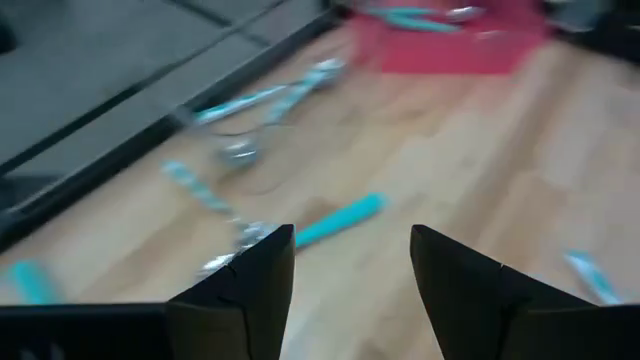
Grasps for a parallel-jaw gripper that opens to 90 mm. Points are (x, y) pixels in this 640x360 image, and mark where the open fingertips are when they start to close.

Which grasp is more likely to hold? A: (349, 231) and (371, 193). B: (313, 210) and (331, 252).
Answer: B

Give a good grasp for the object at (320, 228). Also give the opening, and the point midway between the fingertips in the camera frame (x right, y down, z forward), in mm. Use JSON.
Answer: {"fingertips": [[345, 193], [367, 237]], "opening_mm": 55, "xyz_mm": [34, 32, 334]}

